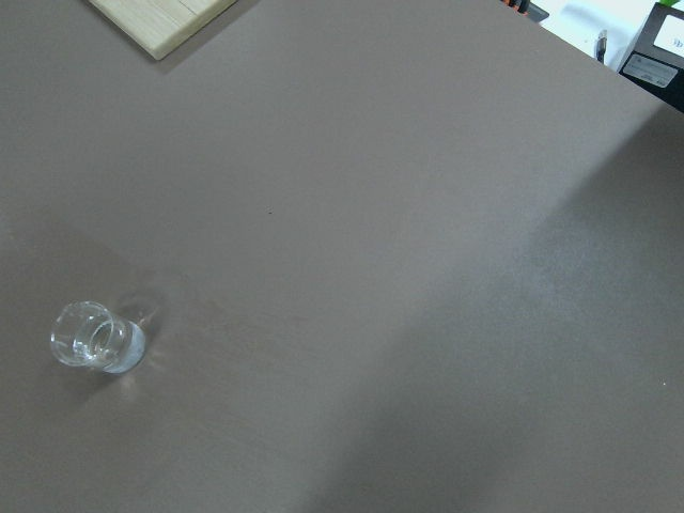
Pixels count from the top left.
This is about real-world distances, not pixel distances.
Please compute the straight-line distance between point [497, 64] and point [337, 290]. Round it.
29 cm.

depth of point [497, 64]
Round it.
50 cm.

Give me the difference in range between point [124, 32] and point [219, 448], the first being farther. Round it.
16 cm.

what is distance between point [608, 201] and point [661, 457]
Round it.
21 cm.

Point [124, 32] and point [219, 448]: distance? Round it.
46 cm.

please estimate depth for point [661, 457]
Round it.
37 cm.

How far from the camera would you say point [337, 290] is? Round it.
43 cm.

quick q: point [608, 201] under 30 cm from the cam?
Nope.

